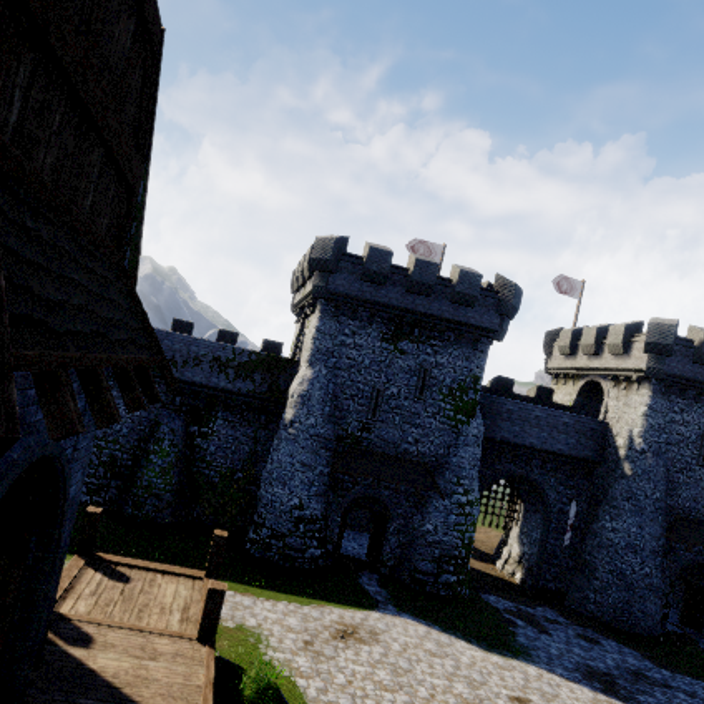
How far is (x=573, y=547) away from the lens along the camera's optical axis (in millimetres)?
35124

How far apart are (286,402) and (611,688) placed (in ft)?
63.0

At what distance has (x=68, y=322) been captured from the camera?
12.2 ft

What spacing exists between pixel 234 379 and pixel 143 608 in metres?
20.2

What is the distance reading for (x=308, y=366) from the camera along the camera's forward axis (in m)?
28.3

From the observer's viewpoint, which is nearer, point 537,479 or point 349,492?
point 349,492

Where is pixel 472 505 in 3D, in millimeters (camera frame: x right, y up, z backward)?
(6357, -8345, -29703)

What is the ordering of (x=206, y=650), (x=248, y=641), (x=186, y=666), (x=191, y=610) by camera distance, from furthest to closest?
(x=248, y=641), (x=191, y=610), (x=206, y=650), (x=186, y=666)

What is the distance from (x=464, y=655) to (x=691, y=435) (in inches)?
809

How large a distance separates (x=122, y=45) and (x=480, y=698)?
815 inches

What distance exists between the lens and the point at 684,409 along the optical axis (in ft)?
109

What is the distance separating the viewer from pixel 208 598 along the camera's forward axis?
9.38m

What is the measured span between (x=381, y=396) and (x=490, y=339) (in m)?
7.07

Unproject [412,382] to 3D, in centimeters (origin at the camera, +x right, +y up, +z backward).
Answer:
(316, -170, -2952)

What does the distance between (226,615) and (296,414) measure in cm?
1071

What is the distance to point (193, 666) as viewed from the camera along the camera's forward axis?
28.0ft

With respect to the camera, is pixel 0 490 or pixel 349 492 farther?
pixel 349 492

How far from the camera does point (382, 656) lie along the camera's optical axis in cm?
1924

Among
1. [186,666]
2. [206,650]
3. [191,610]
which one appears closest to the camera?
[186,666]

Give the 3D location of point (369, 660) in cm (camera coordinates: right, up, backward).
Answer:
(52, -1074, -1873)

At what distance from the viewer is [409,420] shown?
96.6 feet

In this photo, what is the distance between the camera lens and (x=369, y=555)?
97.4 ft

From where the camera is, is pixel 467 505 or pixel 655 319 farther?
pixel 655 319
